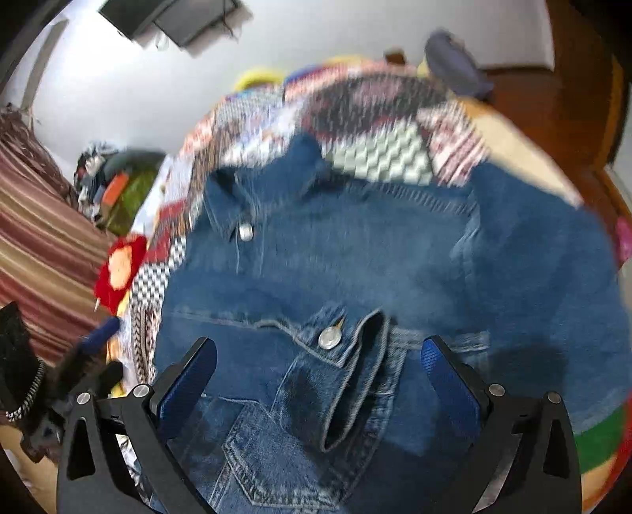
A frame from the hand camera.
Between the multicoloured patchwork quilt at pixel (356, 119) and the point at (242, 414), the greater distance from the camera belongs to the multicoloured patchwork quilt at pixel (356, 119).
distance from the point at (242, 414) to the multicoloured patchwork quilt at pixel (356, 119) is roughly 16.0 in
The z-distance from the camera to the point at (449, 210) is 7.3 in.
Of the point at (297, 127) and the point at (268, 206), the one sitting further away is the point at (297, 127).
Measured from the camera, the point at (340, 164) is 11.8 in away.
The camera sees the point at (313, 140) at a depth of 10.8 in.
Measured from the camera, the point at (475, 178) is 5.6 in away.
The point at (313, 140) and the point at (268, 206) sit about 4.0 in from each other.
